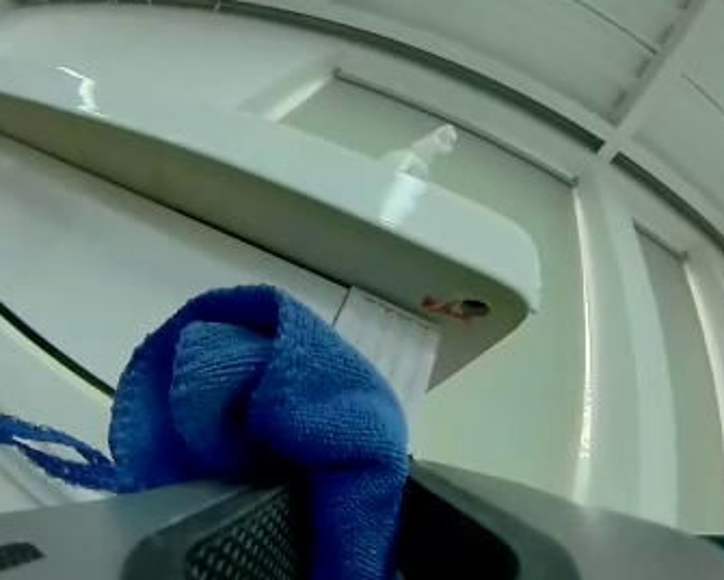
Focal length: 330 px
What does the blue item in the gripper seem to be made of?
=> It seems to be made of a soft, textured fabric like terry or microfiber.
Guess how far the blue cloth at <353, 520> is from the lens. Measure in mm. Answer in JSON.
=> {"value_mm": 78}
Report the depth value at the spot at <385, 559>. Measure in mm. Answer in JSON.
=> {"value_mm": 80}
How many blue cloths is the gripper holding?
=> The gripper is holding one blue cloth.
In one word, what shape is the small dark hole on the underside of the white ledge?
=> Round
